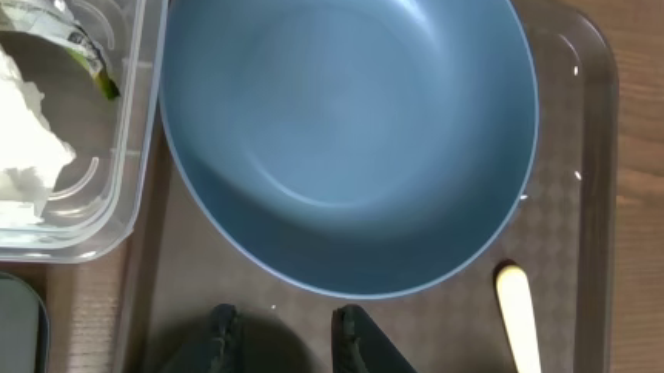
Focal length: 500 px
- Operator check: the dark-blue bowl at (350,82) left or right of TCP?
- right
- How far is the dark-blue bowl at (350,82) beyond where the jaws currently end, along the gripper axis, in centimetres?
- 21.0 centimetres
